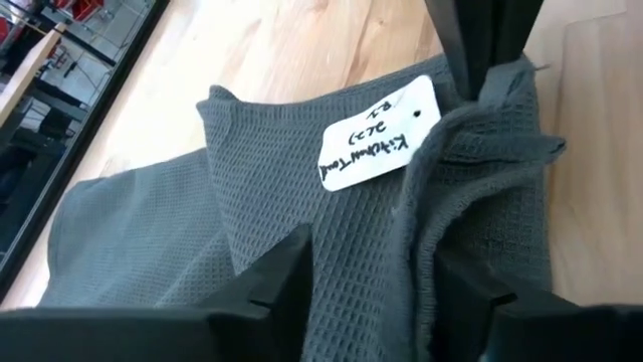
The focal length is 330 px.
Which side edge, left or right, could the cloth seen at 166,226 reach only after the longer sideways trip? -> right
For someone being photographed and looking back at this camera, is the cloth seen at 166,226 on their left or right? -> right
